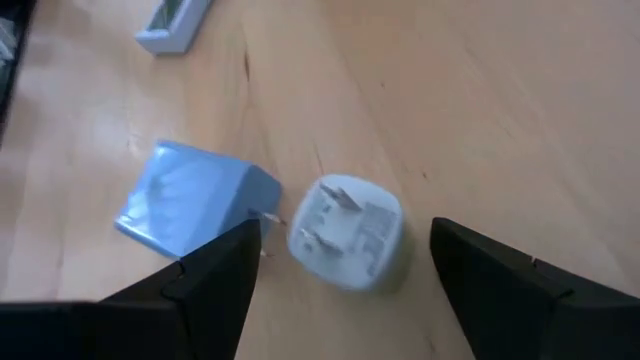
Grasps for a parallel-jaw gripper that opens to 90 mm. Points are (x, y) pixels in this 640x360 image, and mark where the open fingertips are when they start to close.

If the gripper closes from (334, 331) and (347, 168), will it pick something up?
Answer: Yes

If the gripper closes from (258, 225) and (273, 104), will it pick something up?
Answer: No

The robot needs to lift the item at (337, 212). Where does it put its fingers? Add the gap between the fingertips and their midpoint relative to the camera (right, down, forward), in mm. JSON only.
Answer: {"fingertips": [[312, 313], [409, 173]], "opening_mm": 59, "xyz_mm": [15, 22, 113]}

